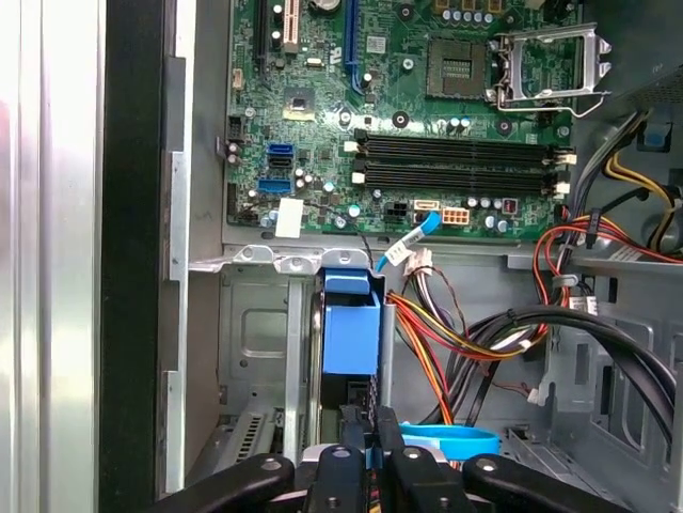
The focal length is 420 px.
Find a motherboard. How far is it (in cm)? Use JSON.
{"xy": [364, 117], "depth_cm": 29.3}
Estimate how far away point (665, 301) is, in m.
0.214
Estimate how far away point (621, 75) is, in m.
0.263
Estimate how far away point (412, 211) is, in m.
0.296
